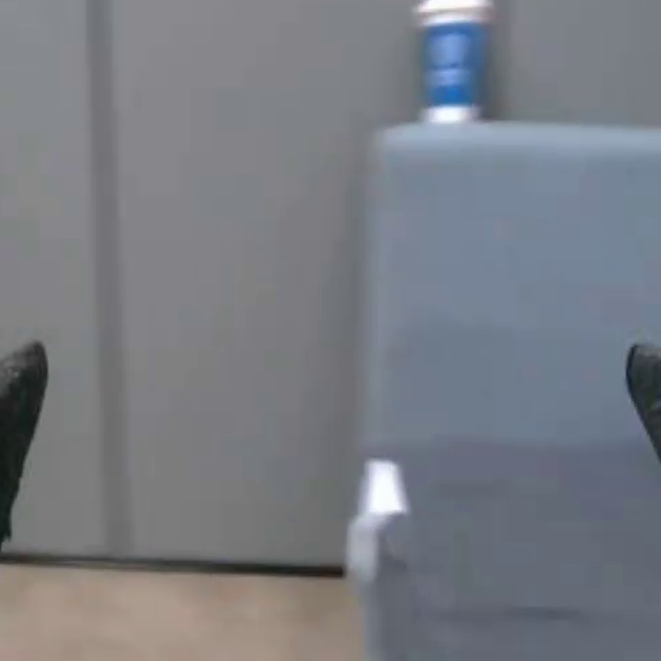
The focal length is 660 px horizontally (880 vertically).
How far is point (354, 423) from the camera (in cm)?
108.0
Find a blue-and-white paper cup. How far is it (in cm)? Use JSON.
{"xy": [454, 18], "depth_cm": 84.6}
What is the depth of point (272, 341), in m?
1.05
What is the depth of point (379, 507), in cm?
66.6
